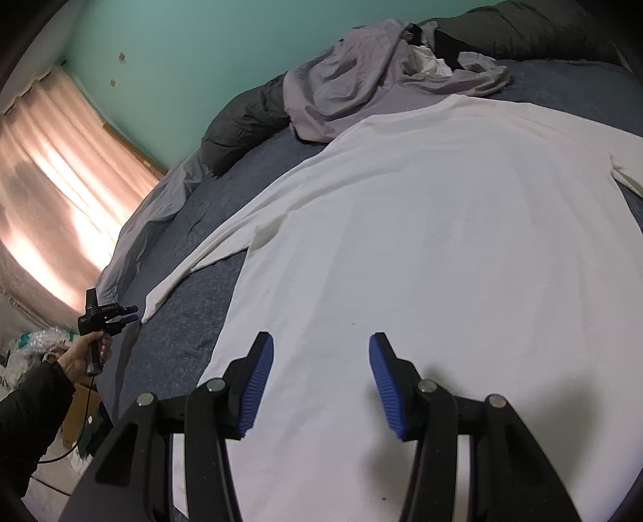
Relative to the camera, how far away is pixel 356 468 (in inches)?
4.79

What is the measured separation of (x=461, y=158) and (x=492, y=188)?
6.8 centimetres

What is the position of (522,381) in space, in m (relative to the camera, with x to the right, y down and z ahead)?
(0.115, 0.061, 0.098)

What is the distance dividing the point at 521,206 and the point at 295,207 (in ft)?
0.94

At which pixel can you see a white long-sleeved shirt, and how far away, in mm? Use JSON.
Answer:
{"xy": [422, 240], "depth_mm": 199}

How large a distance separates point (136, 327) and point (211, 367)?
431 mm

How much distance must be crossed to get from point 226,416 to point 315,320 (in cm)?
14.9

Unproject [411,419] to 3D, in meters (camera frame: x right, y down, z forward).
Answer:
(0.029, 0.046, 0.066)

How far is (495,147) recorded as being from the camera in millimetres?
204

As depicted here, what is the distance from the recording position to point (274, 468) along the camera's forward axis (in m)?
0.14

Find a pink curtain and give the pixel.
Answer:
[48,192]

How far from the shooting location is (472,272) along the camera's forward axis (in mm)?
158

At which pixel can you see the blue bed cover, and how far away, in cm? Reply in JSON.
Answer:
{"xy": [185, 313], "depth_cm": 38.1}

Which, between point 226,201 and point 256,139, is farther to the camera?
point 256,139

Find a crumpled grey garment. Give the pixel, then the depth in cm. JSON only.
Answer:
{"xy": [361, 80], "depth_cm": 40.3}

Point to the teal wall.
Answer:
(181, 48)

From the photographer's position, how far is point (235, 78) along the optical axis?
33.25 inches

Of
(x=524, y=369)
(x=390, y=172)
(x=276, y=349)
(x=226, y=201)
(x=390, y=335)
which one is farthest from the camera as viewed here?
(x=226, y=201)

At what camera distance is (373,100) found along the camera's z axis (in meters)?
0.39

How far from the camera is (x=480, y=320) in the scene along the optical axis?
0.448ft

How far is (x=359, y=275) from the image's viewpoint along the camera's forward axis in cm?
21.6

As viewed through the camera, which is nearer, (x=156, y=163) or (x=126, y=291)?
(x=126, y=291)

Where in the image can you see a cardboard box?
[82,406]
